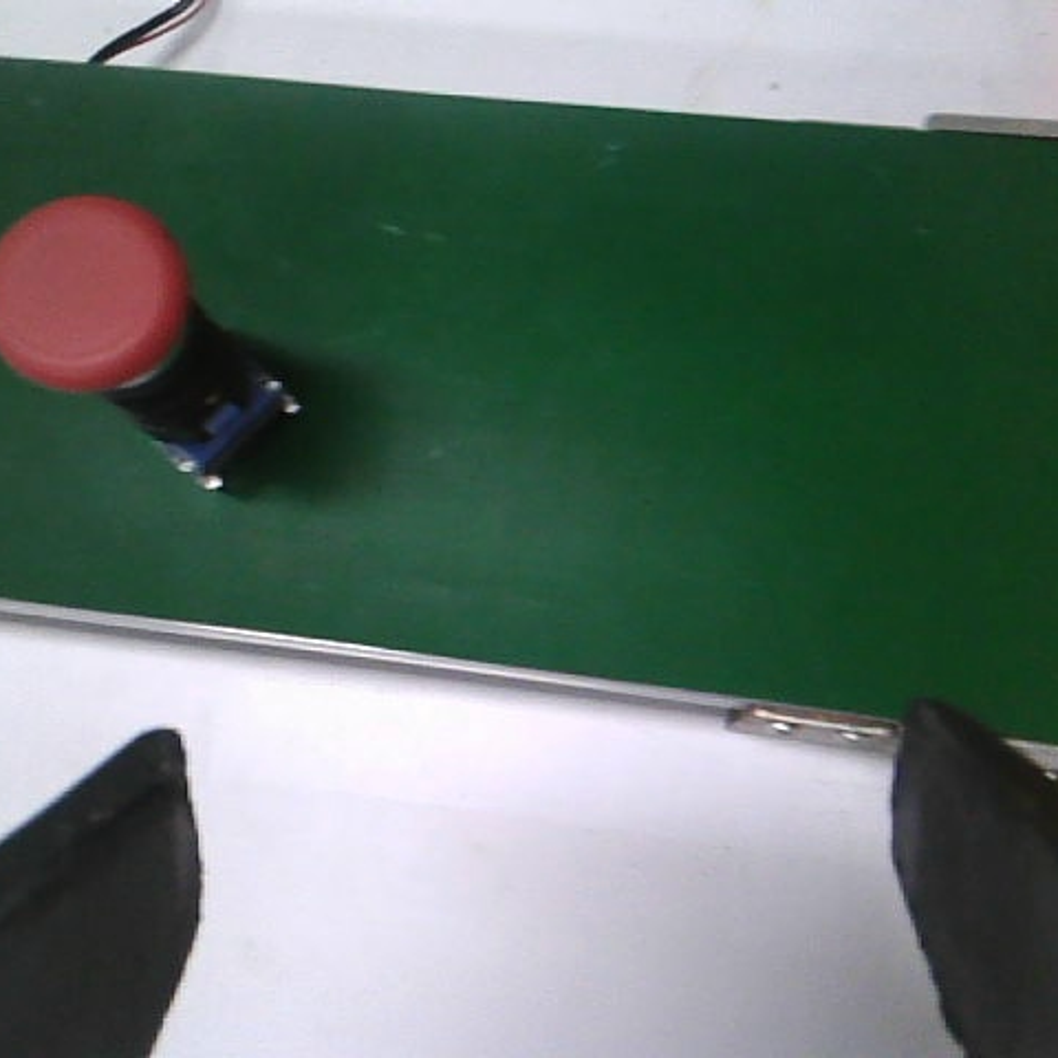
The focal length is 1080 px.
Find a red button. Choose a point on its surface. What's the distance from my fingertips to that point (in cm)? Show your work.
Where the fingertips would meet: pixel (553, 799), depth ≈ 11.7 cm
Red button: pixel (87, 287), depth ≈ 19.7 cm
Forward = object depth - fingertip depth = 19.7 - 11.7 = 8.0 cm
Right of the fingertips ≈ -8.4 cm
Down from the fingertips ≈ -7.1 cm
Straight-line distance = sqrt(forward^2 + right^2 + down^2) = sqrt(8.0^2 + (-8.4)^2 + (-7.1)^2) = 13.6 cm
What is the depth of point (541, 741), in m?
0.313
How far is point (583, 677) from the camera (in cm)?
25.1
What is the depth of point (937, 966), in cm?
10.8
